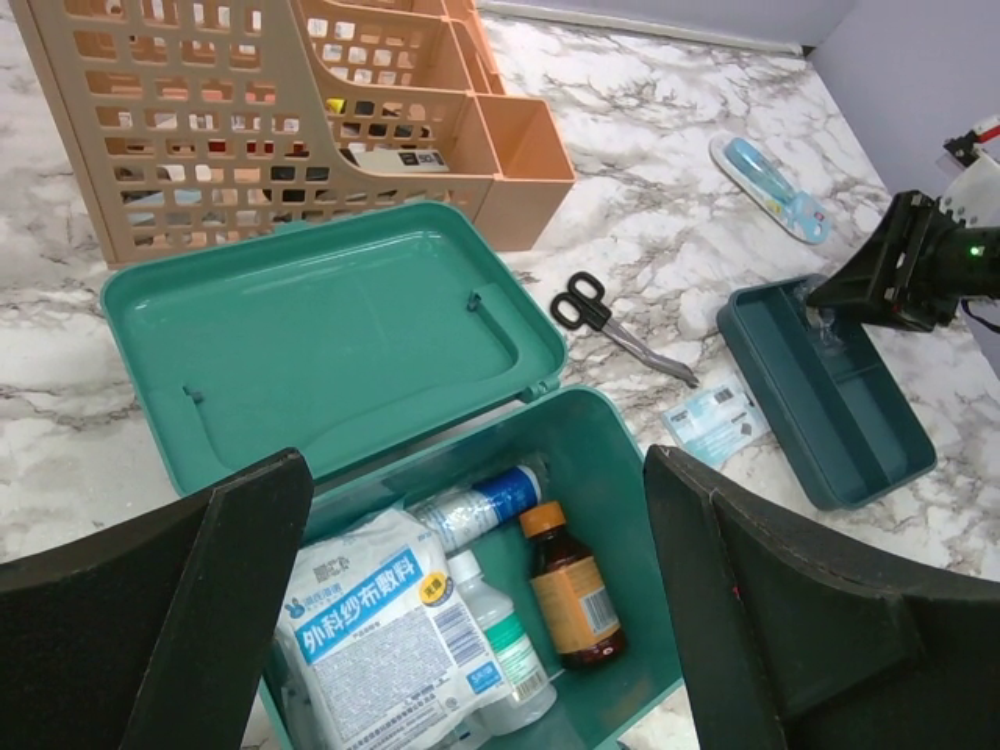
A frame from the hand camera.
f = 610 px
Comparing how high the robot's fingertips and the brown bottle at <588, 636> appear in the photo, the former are higher.
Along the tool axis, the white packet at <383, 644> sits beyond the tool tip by 1.2 centimeters.
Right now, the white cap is 23.2 centimeters from the gripper tips.
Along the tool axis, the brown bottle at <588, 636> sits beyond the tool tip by 3.6 centimeters.
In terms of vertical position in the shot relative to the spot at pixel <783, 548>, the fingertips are further up.
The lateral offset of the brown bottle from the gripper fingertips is 5.7 centimeters to the right.
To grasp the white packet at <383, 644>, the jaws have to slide left.
